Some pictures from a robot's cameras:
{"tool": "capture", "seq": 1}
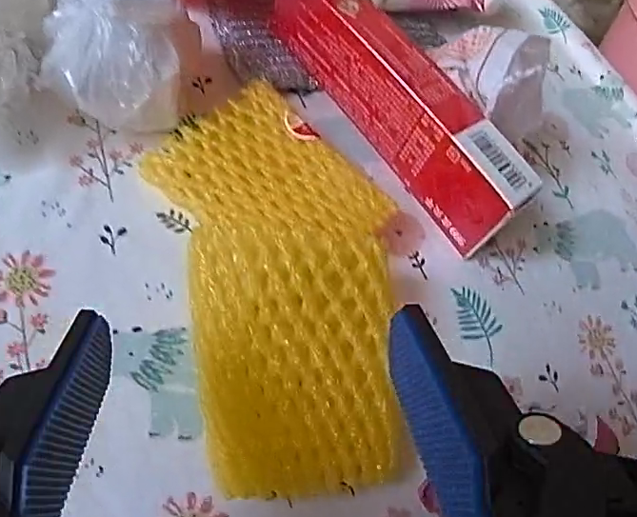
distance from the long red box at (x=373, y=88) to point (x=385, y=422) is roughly 0.13 metres
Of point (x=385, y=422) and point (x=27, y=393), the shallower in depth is point (x=27, y=393).
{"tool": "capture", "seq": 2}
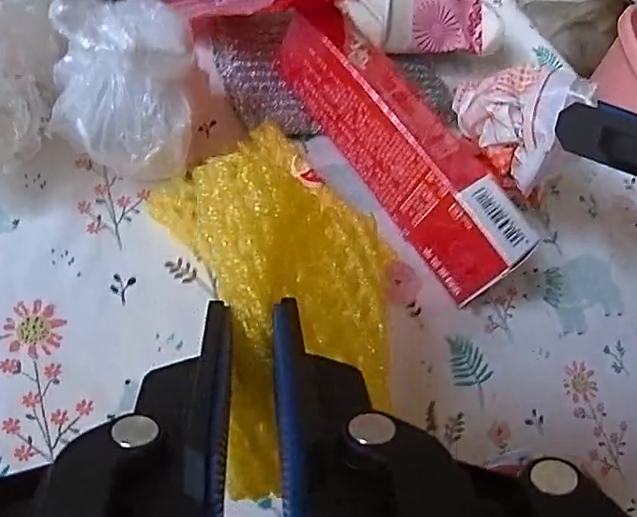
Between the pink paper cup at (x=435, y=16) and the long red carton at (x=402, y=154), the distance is 0.12 metres.
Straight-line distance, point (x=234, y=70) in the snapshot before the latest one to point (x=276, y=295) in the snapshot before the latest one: 0.13 metres.
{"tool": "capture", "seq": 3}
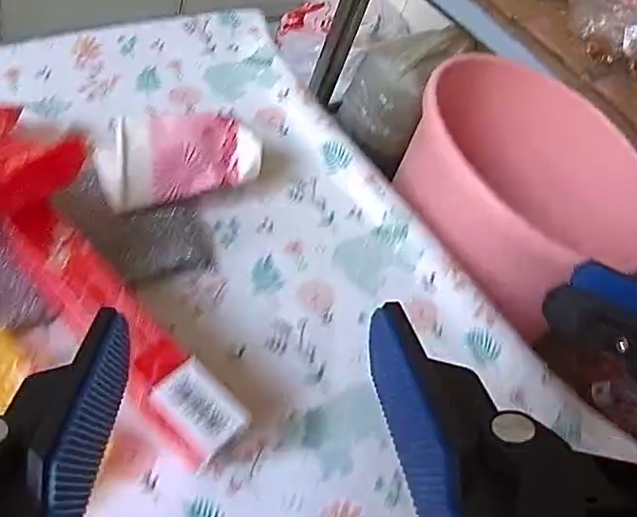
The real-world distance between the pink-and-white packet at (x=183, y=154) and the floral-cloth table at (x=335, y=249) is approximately 0.10 metres.
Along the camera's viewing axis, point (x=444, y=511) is 0.08 metres out.
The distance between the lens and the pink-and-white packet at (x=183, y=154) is 0.31 metres.
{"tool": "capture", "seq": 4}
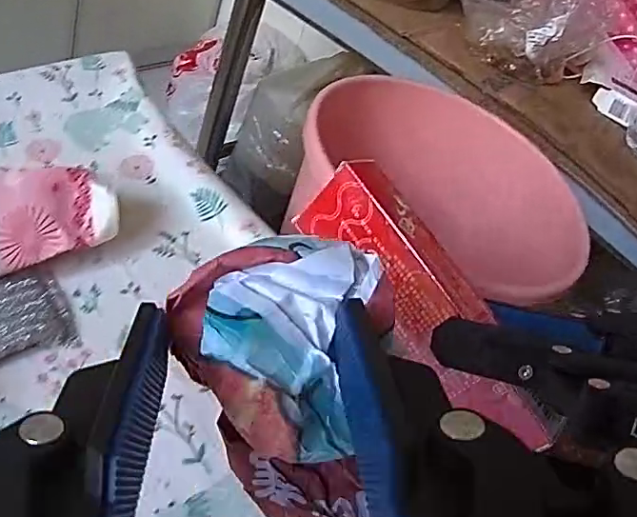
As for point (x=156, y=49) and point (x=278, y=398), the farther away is point (x=156, y=49).
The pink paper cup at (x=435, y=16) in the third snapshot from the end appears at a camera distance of 0.30 metres.
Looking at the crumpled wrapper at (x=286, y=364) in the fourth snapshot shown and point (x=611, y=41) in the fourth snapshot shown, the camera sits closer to the crumpled wrapper at (x=286, y=364) in the fourth snapshot shown.
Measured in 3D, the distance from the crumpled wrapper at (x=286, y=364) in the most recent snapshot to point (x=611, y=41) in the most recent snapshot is 0.66 metres.
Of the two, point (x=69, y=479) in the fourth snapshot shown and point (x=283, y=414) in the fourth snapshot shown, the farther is point (x=283, y=414) in the fourth snapshot shown.
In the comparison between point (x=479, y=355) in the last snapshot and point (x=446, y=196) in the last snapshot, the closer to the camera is point (x=479, y=355) in the last snapshot.
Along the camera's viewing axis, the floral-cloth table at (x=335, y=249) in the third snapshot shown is 0.35 metres out.
